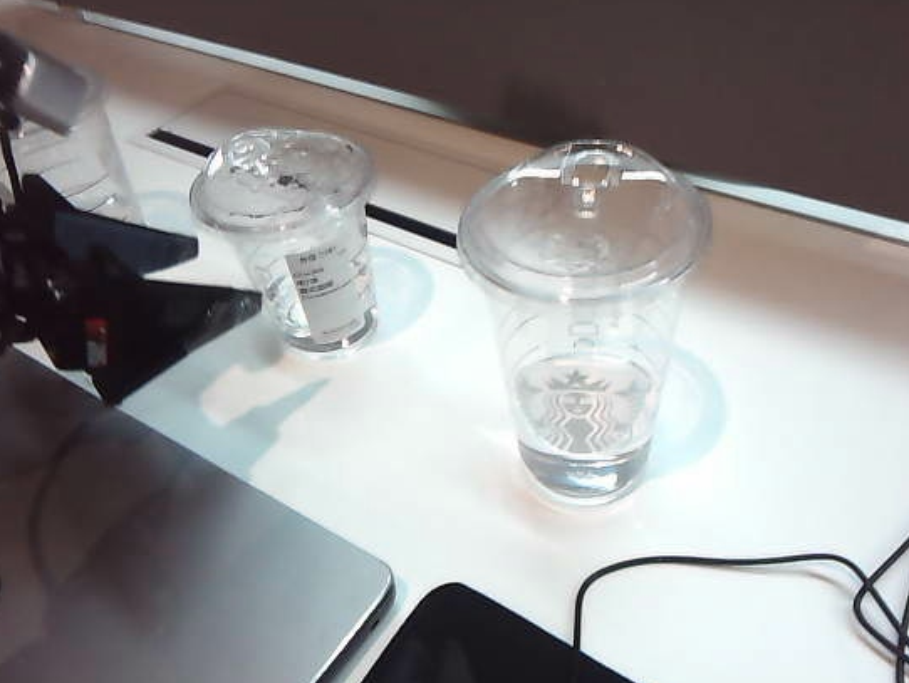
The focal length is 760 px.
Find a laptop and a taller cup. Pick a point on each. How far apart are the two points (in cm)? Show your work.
Laptop: at (156, 615), depth ~ 32.5 cm
Taller cup: at (582, 242), depth ~ 27.9 cm
Difference across the image ~ 23.1 cm
Depth difference = 32.5 - 27.9 = 4.6 cm
Distance = sqrt(difference across the image**2 + depth difference**2) = sqrt(23.1**2 + 4.6**2) = 23.6 cm
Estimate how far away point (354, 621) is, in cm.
31.7
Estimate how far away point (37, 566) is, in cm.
34.7
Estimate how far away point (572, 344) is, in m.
0.28
